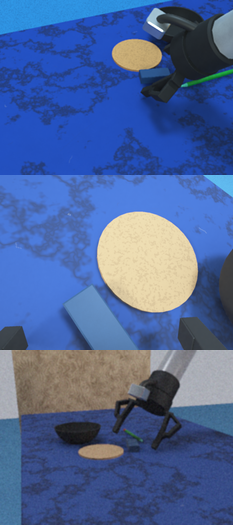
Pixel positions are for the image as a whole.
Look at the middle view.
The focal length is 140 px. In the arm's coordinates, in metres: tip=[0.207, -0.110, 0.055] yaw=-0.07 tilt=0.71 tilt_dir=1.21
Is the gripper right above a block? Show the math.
Block: pixel (97, 321)
Spot straight below the gripper: (101, 331)
Gap right in the image ≈ -0.001 m
Gap up in the image ≈ 0.005 m
Image right, in the arm's axes = (cos(yaw), sin(yaw)) = (cos(-0.07), sin(-0.07)) = (0.998, -0.070)
Image up, in the arm's axes = (-sin(yaw), cos(yaw)) = (0.070, 0.998)
Move = gap right × image right + gap up × image up = -0.001 × (0.998, -0.070) + 0.005 × (0.070, 0.998) = (-0.001, 0.005) m
Target = tip + move = (0.207, -0.110) + (-0.001, 0.005) = (0.206, -0.105) m
Distance to move = √((-0.001)² + 0.005²) = 0.005 m
Lined up (within 0.02 m)? 0.005 < 0.02, so yes
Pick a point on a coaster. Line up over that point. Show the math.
Coaster: pixel (147, 262)
Spot straight below the gripper: (101, 331)
Gap right in the image ≈ 0.044 m
Gap up in the image ≈ 0.051 m
Image right, in the arm's axes = (cos(yaw), sin(yaw)) = (cos(-0.07), sin(-0.07)) = (0.998, -0.070)
Image up, in the arm's axes = (-sin(yaw), cos(yaw)) = (0.070, 0.998)
Move = gap right × image right + gap up × image up = 0.044 × (0.998, -0.070) + 0.051 × (0.070, 0.998) = (0.047, 0.048) m
Target = tip + move = (0.207, -0.110) + (0.047, 0.048) = (0.254, -0.062) m
Distance to move = √(0.047² + 0.048²) = 0.067 m
Lined up to begin with (within 0.02 m)? 0.067 ≥ 0.02, so no
